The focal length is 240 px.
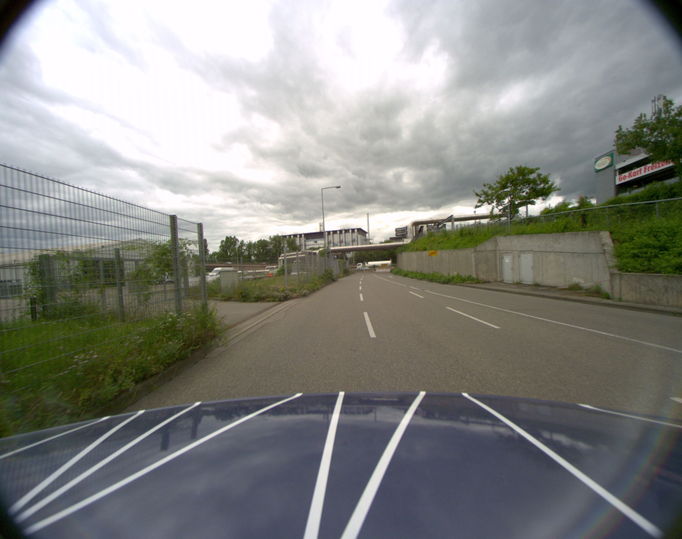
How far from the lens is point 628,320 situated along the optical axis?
6350 mm

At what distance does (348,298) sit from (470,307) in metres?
6.05

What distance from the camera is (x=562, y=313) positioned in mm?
7402

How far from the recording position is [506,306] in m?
8.78

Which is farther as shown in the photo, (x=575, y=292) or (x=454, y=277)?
(x=454, y=277)

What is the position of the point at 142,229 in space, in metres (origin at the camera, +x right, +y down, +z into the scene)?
(-3.32, -0.71, 3.97)

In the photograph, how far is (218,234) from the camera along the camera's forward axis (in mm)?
6346

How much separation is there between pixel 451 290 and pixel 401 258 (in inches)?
1137

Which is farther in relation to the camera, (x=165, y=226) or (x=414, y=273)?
(x=414, y=273)

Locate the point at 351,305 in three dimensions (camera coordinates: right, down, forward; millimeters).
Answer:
(393, 1476, 10528)

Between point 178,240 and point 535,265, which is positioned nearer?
point 178,240

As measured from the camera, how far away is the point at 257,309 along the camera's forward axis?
1019cm

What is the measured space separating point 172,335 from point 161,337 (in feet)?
1.69

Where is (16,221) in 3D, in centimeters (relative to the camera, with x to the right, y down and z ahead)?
(-328, -50, 242)

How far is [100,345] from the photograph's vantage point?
361cm

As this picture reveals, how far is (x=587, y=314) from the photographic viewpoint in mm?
7098

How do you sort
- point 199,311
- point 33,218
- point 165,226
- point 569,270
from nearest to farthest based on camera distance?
point 33,218
point 165,226
point 199,311
point 569,270

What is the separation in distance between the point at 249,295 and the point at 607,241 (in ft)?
51.1

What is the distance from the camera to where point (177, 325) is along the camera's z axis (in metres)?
4.44

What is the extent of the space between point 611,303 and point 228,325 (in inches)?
498

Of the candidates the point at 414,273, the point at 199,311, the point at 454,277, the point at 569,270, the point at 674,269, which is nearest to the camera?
the point at 199,311

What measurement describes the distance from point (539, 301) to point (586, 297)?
5.23 feet

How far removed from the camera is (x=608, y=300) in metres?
8.37
